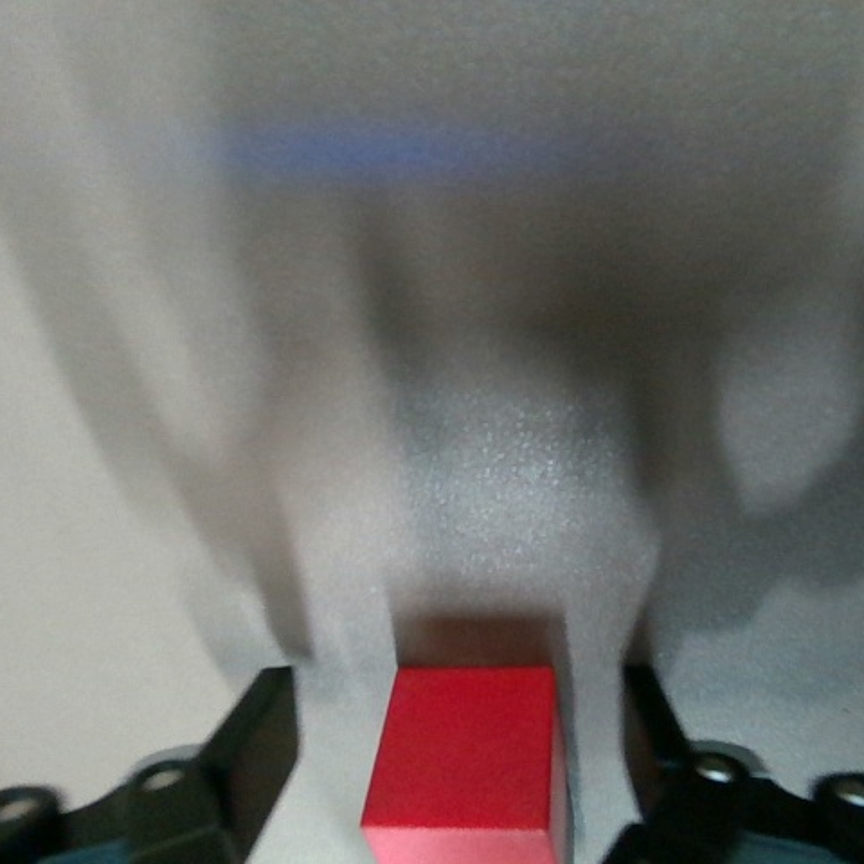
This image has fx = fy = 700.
What planar nudge makes the fingers point straight at the red cube?
3 millimeters right; 3 millimeters down
What is the distance between the camera and the red cube?
131 millimeters
